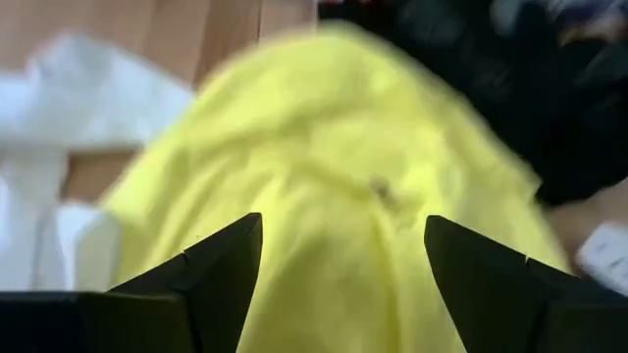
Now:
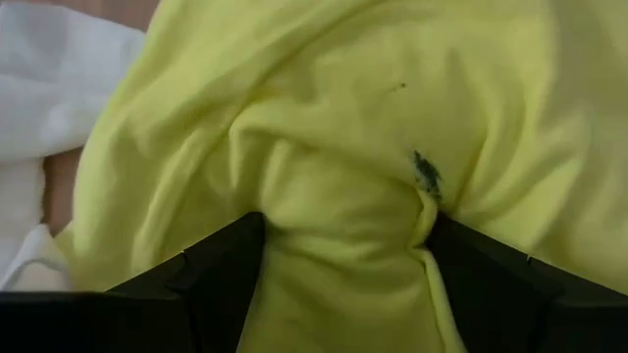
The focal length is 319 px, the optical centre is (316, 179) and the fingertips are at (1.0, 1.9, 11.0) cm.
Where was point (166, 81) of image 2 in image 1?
[219, 120]
